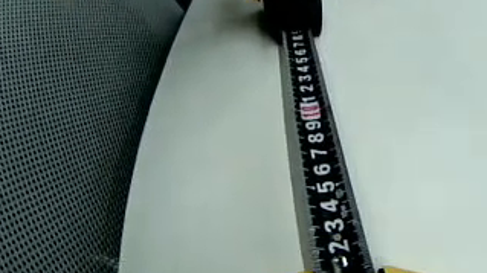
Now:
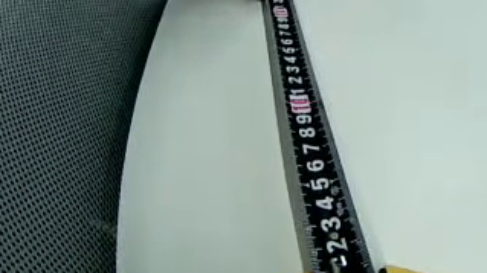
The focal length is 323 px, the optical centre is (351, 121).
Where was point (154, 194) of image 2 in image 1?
[156, 263]
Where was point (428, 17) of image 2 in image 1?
[464, 69]
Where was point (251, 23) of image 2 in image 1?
[267, 66]
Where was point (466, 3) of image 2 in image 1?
out of view
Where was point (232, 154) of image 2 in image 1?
[244, 228]
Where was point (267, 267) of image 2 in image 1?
out of view
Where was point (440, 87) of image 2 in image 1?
[480, 157]
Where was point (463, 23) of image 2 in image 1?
out of view
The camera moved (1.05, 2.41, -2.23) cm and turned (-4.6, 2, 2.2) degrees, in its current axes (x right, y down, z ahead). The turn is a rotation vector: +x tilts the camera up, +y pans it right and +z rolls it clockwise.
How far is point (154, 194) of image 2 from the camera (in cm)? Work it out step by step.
Match in image 1: (156, 263)
Lens distortion: too large to triangulate
Estimated depth: about 15.6 cm
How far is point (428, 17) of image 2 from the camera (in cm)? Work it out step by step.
Match in image 1: (464, 69)
Lens distortion: too large to triangulate
Estimated depth: about 23.5 cm
